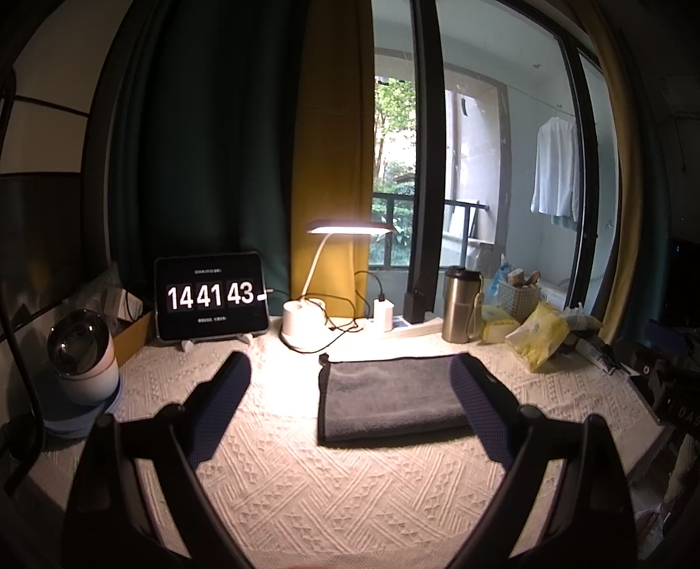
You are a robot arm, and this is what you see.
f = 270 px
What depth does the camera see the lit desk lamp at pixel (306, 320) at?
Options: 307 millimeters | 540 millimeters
540 millimeters

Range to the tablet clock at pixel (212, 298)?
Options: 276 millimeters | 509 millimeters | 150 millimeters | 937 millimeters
509 millimeters

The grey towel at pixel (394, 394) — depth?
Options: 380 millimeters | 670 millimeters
380 millimeters

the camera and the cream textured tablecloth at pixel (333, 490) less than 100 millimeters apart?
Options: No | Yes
No

